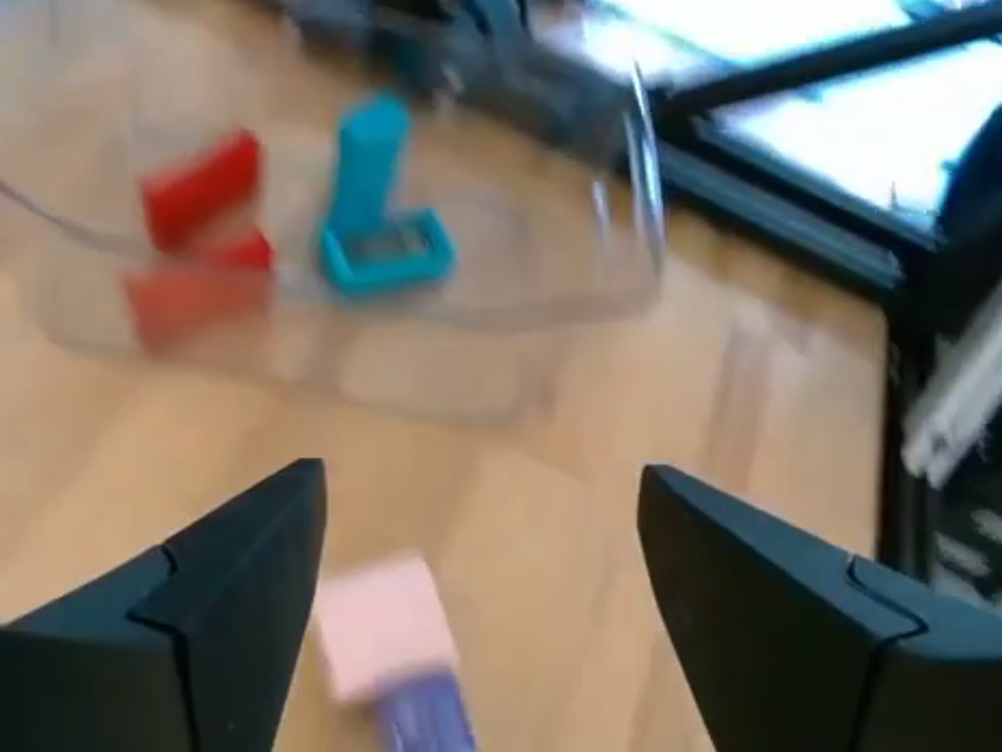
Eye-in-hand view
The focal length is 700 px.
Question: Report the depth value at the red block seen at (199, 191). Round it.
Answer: 13 in.

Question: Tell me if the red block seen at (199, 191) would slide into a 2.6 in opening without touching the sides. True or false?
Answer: True.

